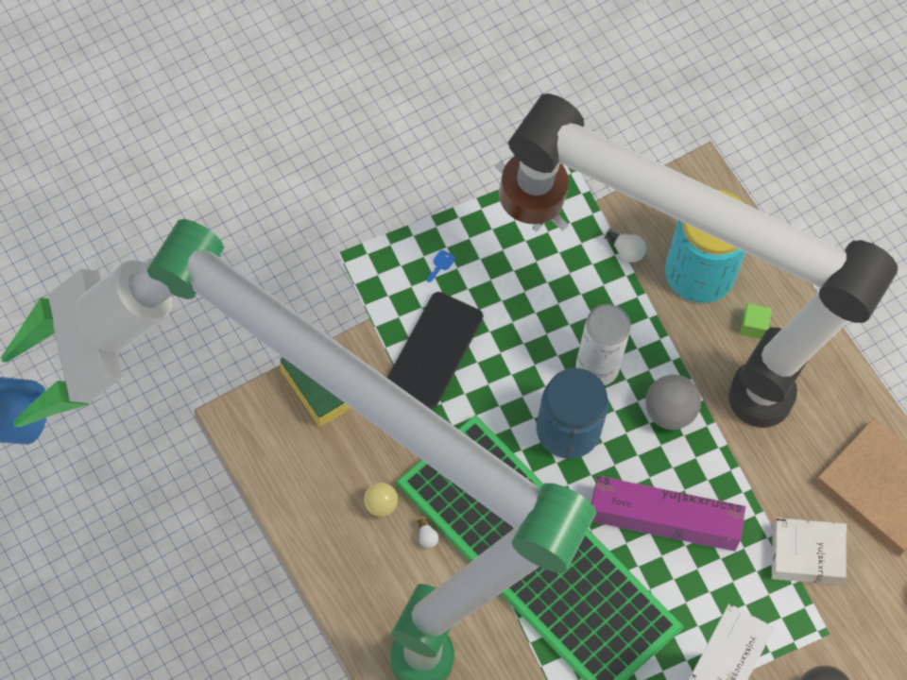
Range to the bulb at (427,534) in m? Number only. 2.75
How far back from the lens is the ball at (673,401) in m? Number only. 2.78
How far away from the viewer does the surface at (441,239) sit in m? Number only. 2.93
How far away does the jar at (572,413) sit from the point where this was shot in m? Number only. 2.72
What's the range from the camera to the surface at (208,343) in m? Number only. 3.57
